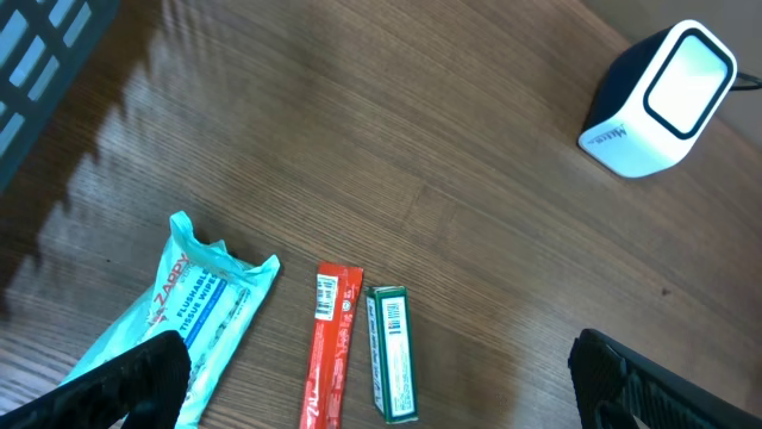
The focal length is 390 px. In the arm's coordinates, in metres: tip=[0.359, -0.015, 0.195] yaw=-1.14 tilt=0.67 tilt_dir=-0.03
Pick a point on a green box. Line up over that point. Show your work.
Green box: pixel (395, 391)
Going straight down, the gripper lands at: (288, 294)
Offset right in the picture: about 0.073 m
Offset up in the picture: about -0.067 m
Picture right, in the arm's axes = (cos(yaw), sin(yaw)) = (cos(-1.14), sin(-1.14)) = (0.418, -0.909)
Picture up, in the arm's axes = (-sin(yaw), cos(yaw)) = (0.909, 0.418)
Move = offset right * picture right + offset up * picture up = 0.073 * (0.418, -0.909) + (-0.067) * (0.909, 0.418) = (-0.030, -0.094) m
Target = tip + move = (0.359, -0.015) + (-0.030, -0.094) = (0.329, -0.109) m
Length of the move = sqrt((-0.030)^2 + (-0.094)^2) = 0.099 m
Lined up before moving (within 0.02 m)? 0.099 >= 0.02, so no
